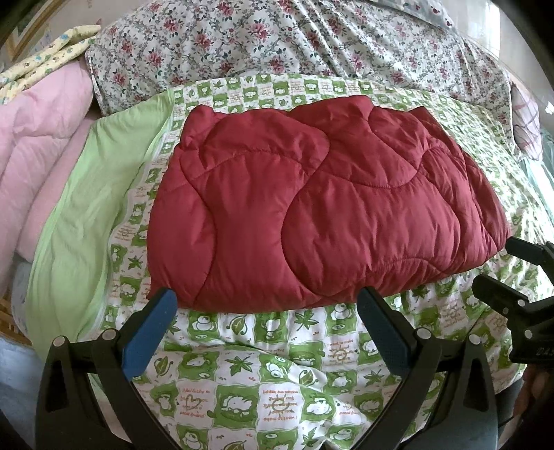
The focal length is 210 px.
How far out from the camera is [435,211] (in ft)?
0.567

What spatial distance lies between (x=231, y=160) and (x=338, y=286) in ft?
0.576

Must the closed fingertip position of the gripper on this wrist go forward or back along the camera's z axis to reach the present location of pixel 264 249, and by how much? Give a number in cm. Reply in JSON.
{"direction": "forward", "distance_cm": 5.0}

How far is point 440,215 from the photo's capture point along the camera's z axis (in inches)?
6.74

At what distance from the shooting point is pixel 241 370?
170mm

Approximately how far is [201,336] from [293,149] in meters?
0.239

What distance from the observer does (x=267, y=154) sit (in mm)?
231

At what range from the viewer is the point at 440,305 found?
19.5 centimetres

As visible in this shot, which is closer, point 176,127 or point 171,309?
point 171,309

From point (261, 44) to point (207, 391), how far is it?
65.3cm

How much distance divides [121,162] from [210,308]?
467mm

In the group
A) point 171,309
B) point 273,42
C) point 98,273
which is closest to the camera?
point 171,309

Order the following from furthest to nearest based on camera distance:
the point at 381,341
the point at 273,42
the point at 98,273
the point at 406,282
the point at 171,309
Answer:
the point at 273,42 > the point at 98,273 > the point at 406,282 > the point at 171,309 > the point at 381,341

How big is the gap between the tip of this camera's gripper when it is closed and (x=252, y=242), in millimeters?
59

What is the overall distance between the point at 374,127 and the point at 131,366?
33.0 cm

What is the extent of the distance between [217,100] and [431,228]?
21.77 inches

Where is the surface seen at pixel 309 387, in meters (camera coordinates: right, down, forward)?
(0.044, 0.168, 0.172)

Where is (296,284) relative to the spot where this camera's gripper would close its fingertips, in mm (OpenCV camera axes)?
(25, 14, 44)

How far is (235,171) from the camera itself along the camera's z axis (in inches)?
8.81

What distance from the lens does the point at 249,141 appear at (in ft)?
0.817

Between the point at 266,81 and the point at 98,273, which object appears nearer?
the point at 98,273

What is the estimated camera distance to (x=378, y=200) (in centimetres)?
18.1

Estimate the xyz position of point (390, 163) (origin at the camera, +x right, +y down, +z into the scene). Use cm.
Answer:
(13.5, -6.9, 20.0)

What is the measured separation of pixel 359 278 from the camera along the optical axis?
17.1 centimetres

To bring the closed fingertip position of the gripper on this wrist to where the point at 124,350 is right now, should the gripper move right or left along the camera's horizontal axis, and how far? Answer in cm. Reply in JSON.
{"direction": "left", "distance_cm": 5.0}

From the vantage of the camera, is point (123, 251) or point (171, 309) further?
point (123, 251)

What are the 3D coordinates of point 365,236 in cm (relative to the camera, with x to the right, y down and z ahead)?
(8.5, 0.8, 17.1)
